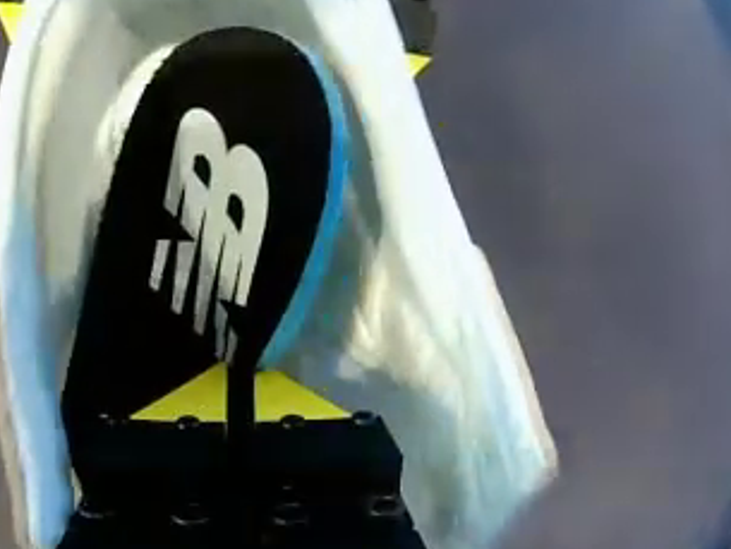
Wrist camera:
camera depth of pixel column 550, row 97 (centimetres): 20.2
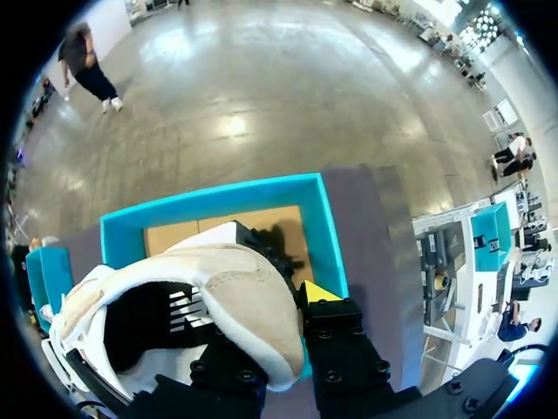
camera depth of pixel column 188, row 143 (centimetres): 117.4
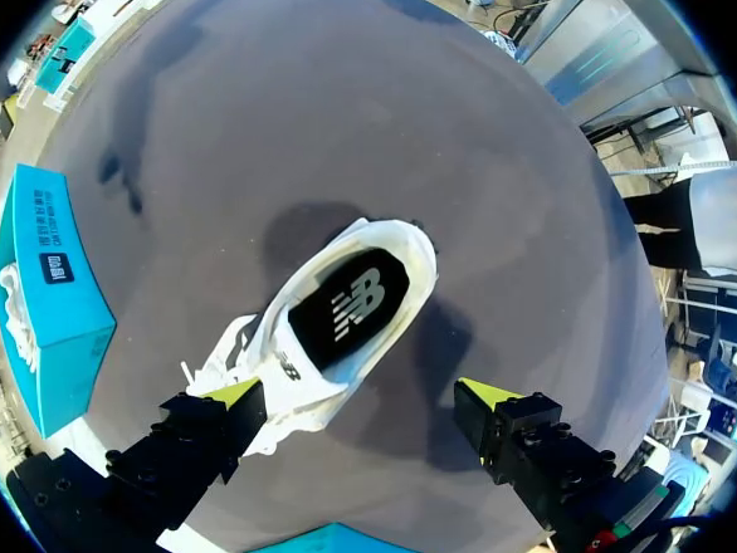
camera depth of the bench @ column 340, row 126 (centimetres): 23.7
